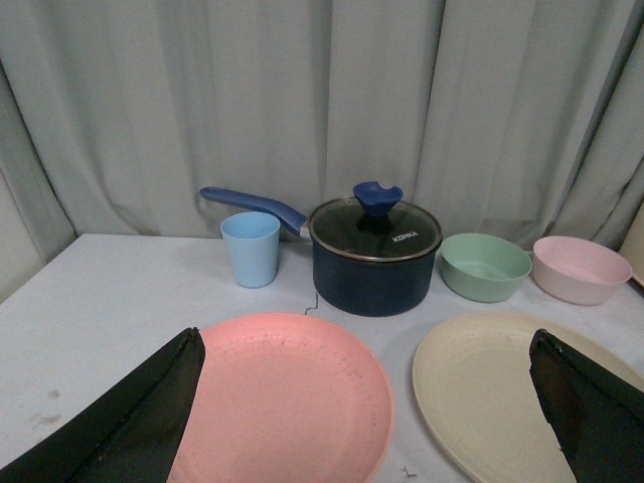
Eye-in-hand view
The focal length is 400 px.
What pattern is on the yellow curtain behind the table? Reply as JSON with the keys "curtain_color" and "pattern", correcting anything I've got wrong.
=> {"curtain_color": "grey", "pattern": "none, it is plain"}
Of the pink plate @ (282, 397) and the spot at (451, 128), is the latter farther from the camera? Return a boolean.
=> True
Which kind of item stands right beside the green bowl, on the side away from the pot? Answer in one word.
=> Bowl
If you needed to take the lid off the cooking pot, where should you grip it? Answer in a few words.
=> By the knob on top
